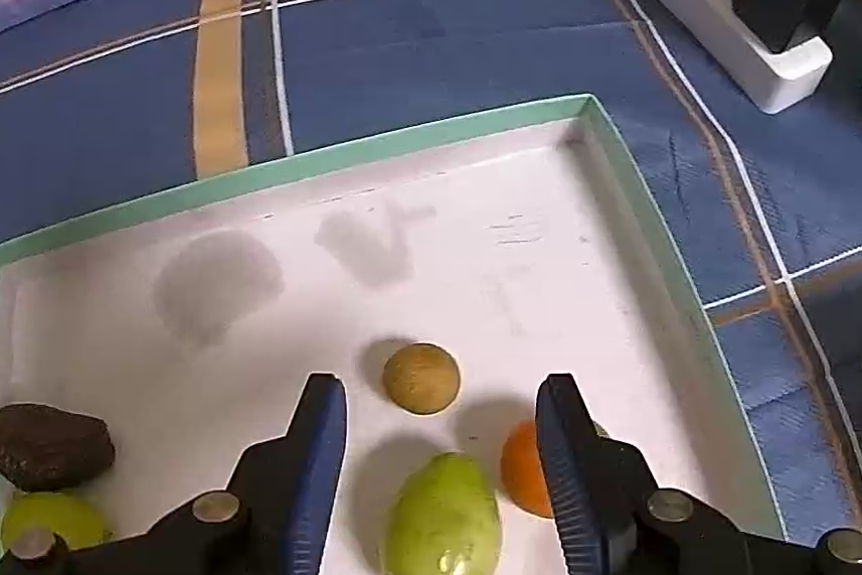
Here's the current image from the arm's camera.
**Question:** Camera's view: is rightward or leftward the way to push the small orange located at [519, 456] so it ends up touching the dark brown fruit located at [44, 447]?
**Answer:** Leftward.

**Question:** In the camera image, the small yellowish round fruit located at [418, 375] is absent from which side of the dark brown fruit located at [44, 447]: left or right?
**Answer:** Left.

